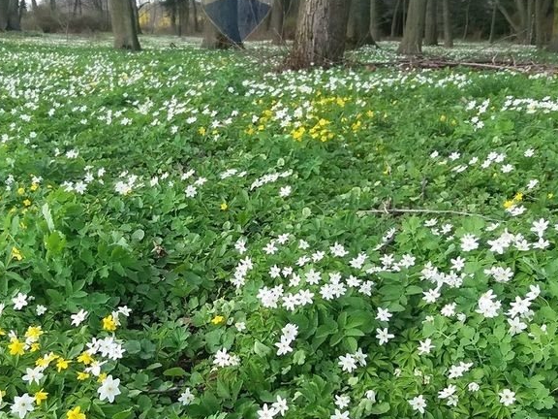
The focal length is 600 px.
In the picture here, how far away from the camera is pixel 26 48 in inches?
634

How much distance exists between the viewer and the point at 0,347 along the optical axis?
2326 millimetres

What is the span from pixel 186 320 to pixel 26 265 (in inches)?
31.3

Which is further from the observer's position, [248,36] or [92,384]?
[248,36]

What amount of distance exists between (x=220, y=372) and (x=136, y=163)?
2609mm

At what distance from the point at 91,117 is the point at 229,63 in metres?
5.35

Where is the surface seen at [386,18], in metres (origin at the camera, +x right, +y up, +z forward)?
(6.56, 11.75, 37.98)

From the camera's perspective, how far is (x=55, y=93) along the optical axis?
733cm

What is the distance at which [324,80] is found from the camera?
7540 mm

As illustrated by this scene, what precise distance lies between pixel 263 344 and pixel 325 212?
1294 millimetres

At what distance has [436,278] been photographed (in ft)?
8.84

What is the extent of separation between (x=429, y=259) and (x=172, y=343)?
1.31 meters

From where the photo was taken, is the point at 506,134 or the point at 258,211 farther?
the point at 506,134

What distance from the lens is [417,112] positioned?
547 cm

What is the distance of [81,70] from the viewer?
32.7 feet

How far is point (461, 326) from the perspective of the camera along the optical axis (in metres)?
2.45

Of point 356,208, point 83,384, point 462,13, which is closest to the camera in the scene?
point 83,384

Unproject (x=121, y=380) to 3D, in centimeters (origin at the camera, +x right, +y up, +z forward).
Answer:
(-63, -68, 231)

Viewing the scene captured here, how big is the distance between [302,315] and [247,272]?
0.56m

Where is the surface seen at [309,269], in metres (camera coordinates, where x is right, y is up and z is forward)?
(0.14, -0.28, 2.81)

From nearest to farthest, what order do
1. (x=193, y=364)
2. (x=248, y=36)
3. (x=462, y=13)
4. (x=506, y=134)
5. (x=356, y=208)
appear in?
(x=193, y=364), (x=356, y=208), (x=506, y=134), (x=248, y=36), (x=462, y=13)

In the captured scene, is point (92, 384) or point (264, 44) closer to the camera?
point (92, 384)

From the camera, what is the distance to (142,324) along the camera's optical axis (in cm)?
276
